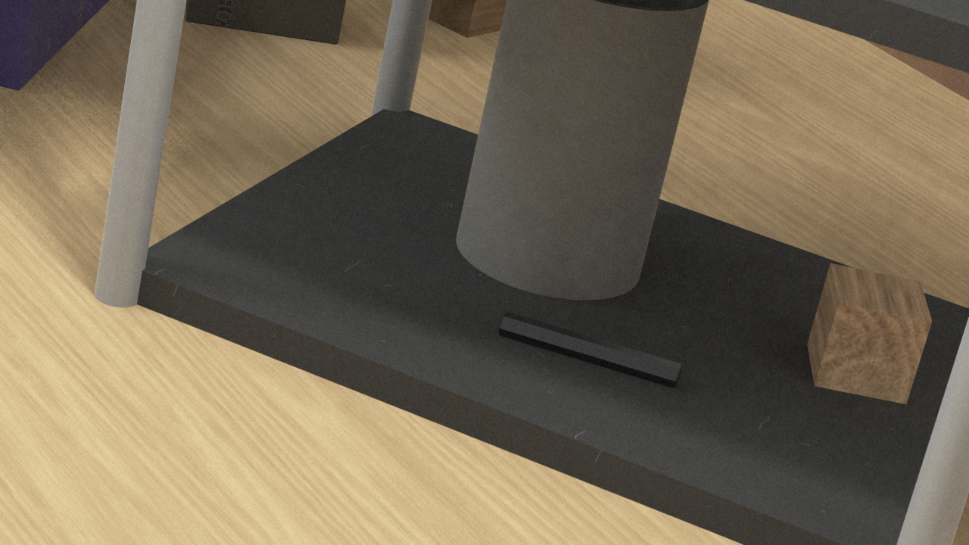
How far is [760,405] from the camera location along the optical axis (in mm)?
831

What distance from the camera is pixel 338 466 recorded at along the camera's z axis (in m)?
0.762

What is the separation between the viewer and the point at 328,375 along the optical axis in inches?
31.97

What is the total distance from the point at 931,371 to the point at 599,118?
6.21 inches

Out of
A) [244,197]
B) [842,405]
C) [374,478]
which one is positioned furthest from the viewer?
[244,197]

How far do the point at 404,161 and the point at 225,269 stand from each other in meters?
0.141

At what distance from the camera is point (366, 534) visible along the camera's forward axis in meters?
0.729

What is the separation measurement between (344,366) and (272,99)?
0.250 metres

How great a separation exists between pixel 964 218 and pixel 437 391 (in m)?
0.359

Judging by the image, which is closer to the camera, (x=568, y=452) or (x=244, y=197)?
(x=568, y=452)

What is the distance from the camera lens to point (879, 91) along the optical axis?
120.1 cm

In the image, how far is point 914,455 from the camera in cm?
82.0

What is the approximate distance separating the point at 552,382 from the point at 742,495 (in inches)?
3.22

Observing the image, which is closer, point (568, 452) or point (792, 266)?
point (568, 452)

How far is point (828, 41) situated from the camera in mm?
1258

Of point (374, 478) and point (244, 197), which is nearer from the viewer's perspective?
point (374, 478)

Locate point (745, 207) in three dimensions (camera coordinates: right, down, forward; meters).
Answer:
(0.111, -0.028, 1.027)

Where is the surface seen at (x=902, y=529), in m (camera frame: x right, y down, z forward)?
(0.129, 0.079, 0.742)

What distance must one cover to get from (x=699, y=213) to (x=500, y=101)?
0.470 ft

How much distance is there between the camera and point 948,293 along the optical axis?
98.7cm

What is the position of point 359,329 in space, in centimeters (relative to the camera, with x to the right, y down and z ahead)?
(-4.3, 2.0, 82.2)

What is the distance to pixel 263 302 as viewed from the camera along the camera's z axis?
0.826 metres

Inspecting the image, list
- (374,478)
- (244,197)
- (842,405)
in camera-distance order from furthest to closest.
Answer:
(244,197) → (842,405) → (374,478)
